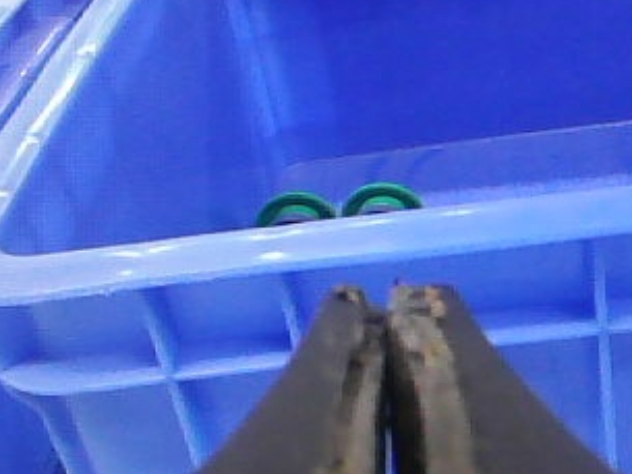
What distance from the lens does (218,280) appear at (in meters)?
0.21

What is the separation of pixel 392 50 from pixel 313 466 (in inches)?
17.60

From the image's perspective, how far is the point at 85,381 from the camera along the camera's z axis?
0.23 meters

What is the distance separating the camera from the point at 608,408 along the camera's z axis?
23.0 cm

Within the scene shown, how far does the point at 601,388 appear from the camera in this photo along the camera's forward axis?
0.743 ft

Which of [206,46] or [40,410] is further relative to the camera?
[206,46]

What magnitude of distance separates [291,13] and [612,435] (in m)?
0.32

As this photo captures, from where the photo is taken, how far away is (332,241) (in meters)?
0.21

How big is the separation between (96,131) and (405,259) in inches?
5.44

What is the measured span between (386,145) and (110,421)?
0.33 meters

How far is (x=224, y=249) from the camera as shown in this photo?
8.36 inches

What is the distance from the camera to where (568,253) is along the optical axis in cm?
20.5

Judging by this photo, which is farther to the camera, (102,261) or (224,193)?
(224,193)

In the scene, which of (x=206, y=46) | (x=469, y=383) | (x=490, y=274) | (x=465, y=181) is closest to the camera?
(x=469, y=383)

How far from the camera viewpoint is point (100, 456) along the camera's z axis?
251mm

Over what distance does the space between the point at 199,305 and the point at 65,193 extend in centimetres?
8.0

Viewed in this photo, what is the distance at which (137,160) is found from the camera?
340 millimetres

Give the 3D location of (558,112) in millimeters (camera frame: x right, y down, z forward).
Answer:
(127, -65, 524)

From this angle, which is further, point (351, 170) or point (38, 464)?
point (351, 170)

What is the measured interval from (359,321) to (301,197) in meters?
0.35

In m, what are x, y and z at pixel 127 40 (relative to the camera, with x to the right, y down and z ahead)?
(-0.064, -0.067, 0.344)

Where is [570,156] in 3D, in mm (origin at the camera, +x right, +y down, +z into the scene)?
(130, -41, 510)

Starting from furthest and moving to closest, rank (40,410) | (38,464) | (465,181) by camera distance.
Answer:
(465,181)
(38,464)
(40,410)
